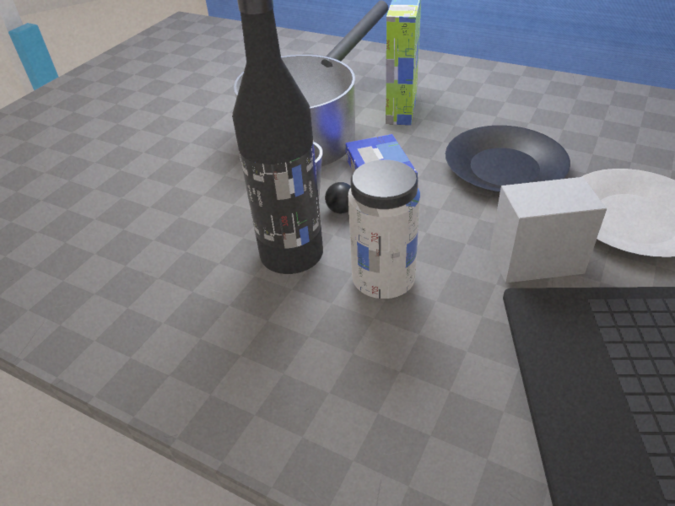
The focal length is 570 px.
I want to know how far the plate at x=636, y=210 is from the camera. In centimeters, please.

69.6 centimetres

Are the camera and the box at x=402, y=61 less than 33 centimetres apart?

Nope

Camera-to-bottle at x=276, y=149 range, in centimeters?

53.8 centimetres

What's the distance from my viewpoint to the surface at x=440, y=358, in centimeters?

55.4 centimetres

